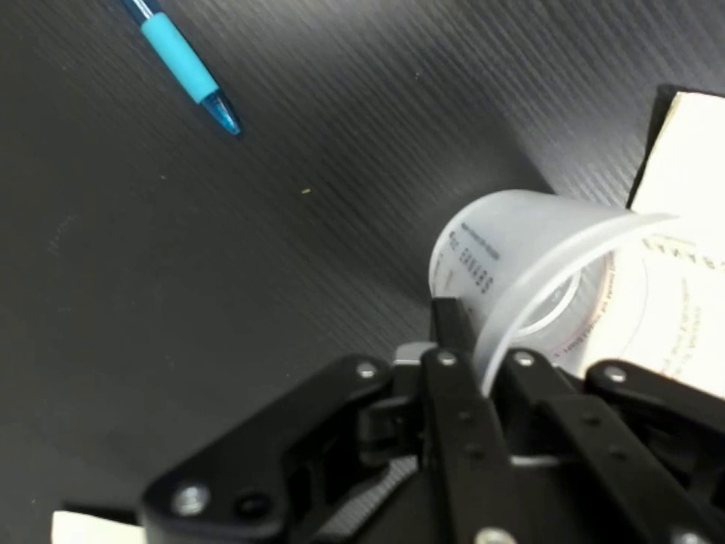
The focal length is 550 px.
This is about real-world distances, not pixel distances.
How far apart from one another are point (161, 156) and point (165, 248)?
0.04 meters

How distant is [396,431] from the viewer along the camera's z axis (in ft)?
0.40

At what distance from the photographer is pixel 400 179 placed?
0.23 m

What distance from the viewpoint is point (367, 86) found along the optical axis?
0.704 feet

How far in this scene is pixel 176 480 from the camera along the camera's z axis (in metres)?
0.09

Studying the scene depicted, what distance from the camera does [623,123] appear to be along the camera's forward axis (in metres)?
0.22

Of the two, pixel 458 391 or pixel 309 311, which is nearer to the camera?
pixel 458 391

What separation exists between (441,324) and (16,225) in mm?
193

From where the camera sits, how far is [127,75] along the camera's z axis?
0.21 meters

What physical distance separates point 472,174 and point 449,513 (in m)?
0.17

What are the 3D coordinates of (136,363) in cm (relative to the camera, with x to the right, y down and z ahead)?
(-10.6, 4.3, 25.8)

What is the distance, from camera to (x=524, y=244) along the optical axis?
14.4cm

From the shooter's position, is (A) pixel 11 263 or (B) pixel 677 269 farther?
(A) pixel 11 263

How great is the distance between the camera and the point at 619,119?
218 millimetres

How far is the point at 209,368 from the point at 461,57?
0.17 metres

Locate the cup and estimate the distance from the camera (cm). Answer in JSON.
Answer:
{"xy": [511, 238], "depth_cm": 15.4}

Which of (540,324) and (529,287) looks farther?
(540,324)

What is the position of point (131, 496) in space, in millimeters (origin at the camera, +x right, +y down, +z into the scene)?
(-120, 116, 285)
